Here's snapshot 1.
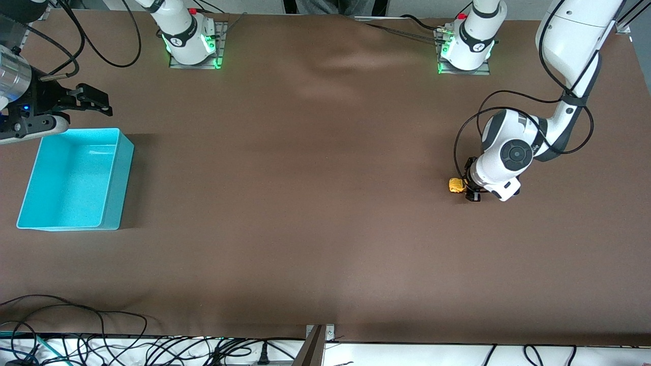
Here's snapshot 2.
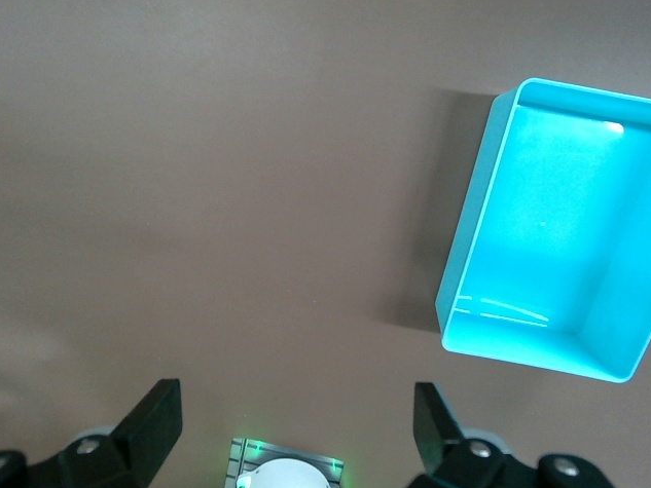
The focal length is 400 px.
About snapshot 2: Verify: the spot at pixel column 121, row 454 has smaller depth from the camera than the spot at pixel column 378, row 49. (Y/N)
Y

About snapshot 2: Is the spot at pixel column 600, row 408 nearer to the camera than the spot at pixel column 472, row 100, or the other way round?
The spot at pixel column 472, row 100

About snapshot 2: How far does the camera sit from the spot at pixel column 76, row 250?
23.5 inches

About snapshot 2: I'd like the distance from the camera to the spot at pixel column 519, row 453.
25.7 inches

